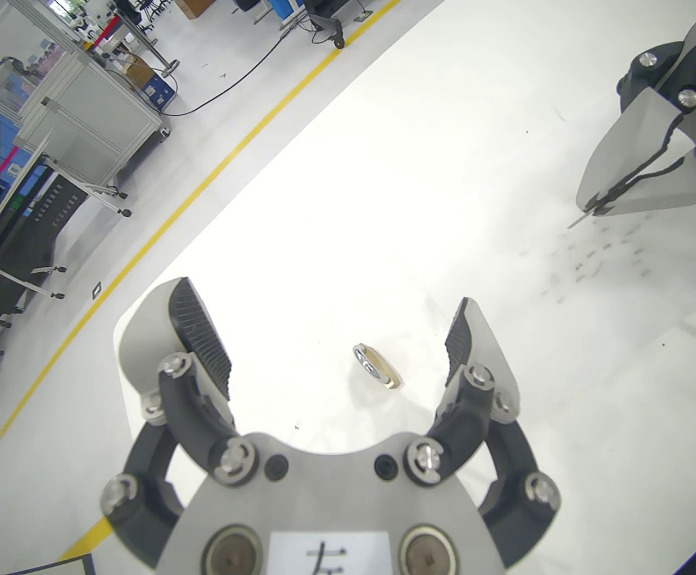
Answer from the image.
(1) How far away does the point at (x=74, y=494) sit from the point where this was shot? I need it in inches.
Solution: 54.1 in
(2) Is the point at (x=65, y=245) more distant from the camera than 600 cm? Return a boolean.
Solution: false
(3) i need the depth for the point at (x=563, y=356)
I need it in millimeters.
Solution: 197 mm
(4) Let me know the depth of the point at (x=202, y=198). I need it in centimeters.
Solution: 173.0 cm
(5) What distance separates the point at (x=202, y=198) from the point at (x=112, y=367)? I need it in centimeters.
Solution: 122.0 cm
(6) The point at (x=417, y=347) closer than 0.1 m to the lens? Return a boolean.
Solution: false
